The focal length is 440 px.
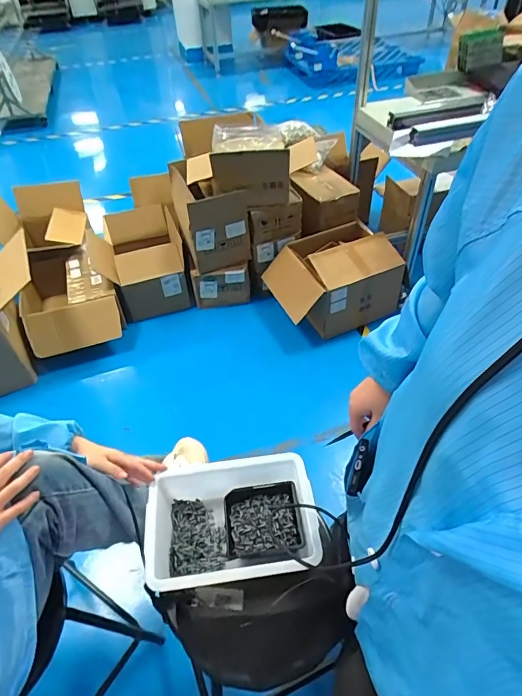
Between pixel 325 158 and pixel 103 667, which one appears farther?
pixel 325 158

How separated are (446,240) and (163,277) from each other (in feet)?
4.718

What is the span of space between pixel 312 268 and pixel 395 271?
29.6cm

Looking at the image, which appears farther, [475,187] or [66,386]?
[66,386]

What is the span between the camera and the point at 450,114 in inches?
50.56

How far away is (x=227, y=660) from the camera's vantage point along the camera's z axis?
641 mm

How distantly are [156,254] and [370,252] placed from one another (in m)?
0.804

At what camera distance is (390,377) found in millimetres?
553

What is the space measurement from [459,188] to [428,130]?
1010mm

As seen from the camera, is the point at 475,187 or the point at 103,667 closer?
the point at 475,187

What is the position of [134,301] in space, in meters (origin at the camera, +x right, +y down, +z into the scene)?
(-0.508, -0.188, 1.752)

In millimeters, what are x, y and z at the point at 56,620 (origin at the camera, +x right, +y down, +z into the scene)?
(-375, 498, 798)

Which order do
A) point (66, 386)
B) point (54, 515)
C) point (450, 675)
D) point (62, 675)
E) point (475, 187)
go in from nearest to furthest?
1. point (475, 187)
2. point (450, 675)
3. point (54, 515)
4. point (62, 675)
5. point (66, 386)

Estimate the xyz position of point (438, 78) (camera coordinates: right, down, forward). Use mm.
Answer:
(535, -813, 1314)

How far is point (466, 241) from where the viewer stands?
311mm

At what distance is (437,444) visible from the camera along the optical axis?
30.1 cm

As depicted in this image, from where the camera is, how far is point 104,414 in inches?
63.57

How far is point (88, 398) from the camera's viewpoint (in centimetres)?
161.9

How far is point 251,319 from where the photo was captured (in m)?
1.724

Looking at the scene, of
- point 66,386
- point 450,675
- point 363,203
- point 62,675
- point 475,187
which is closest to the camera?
point 475,187

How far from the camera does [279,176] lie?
1.454 metres

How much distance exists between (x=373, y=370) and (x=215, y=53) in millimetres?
2580

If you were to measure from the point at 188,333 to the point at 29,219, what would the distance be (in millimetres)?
932
